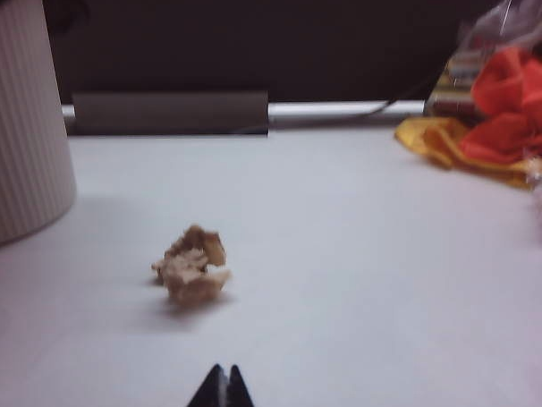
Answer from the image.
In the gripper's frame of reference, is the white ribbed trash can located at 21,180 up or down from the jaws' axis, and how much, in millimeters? 104 down
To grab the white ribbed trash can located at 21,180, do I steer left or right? left
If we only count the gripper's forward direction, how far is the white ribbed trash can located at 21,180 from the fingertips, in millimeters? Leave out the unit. 293
